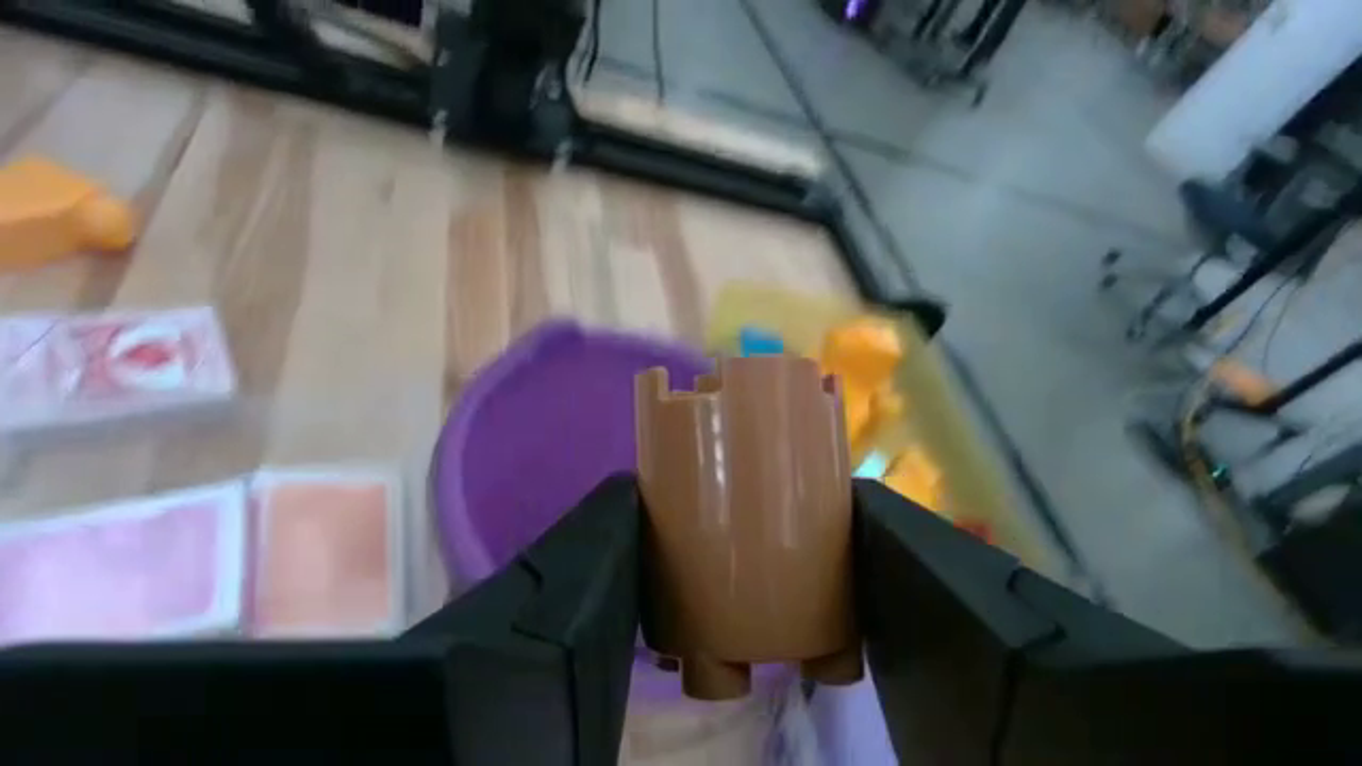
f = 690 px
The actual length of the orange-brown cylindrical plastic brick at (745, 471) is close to 4 centimetres.
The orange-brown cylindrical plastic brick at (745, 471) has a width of 3 centimetres.
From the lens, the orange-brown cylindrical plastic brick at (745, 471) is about 9 centimetres away.
